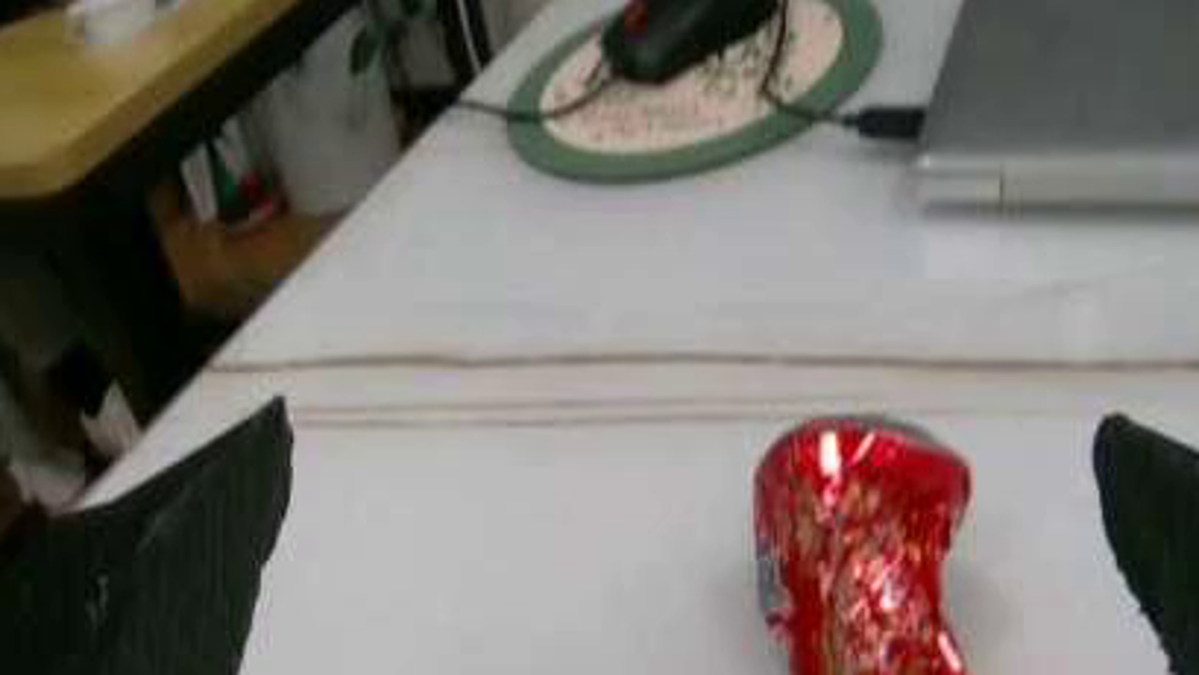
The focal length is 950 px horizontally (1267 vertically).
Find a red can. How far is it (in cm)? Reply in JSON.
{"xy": [857, 494], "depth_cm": 23.3}
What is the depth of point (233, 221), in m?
2.66
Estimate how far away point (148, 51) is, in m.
1.01
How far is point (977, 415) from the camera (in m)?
0.31
